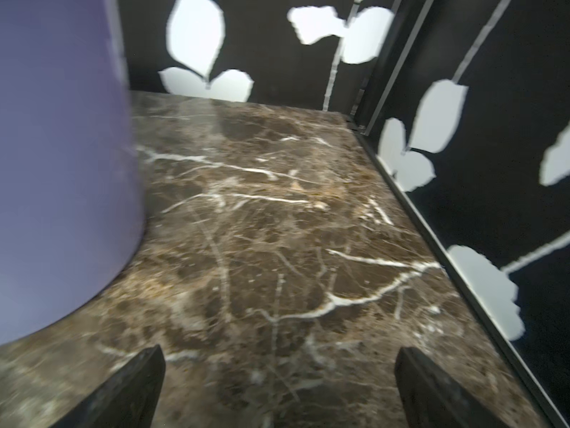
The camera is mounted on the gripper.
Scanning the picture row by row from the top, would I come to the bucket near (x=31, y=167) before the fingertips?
yes

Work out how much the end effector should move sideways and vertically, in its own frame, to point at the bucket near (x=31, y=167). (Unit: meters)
0.10 m left, 0.06 m up

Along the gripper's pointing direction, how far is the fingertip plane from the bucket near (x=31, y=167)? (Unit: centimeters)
3 cm

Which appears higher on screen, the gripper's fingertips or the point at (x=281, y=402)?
the gripper's fingertips

